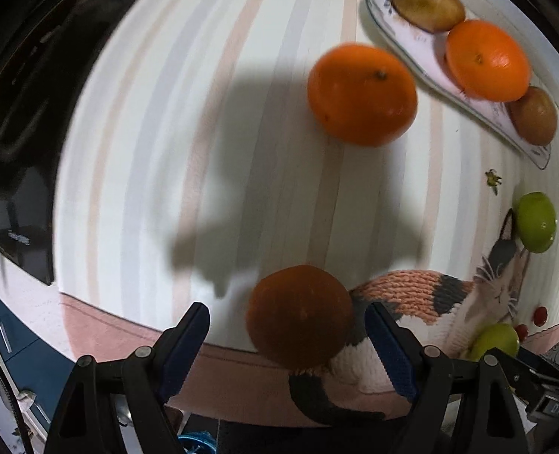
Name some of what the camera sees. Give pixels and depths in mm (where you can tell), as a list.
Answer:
- large orange [486,59]
- bright round orange mandarin [362,94]: 88 mm
- mat [452,301]: 142 mm
- black hob [12,137]
- striped cream countertop [153,145]: 131 mm

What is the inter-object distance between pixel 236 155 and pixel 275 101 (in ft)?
0.143

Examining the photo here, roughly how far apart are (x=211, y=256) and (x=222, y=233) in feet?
0.053

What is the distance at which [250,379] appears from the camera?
0.467 feet

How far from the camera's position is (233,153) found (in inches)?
5.21

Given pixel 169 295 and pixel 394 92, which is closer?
pixel 394 92

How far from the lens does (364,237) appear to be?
0.137 meters

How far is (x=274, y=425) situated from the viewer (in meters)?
0.146

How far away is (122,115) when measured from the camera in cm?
12.8

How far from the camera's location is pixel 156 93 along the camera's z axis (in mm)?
128

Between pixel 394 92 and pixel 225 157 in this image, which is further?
pixel 225 157

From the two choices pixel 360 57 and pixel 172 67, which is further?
pixel 172 67

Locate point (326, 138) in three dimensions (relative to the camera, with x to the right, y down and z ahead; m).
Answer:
(0.029, -0.055, 0.133)

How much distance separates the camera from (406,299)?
0.460 ft

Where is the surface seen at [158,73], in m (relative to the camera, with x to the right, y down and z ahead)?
(-0.092, -0.118, 0.127)

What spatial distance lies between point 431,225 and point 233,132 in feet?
0.485

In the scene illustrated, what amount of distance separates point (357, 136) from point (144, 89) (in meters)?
0.154

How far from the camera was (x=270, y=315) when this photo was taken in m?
0.096
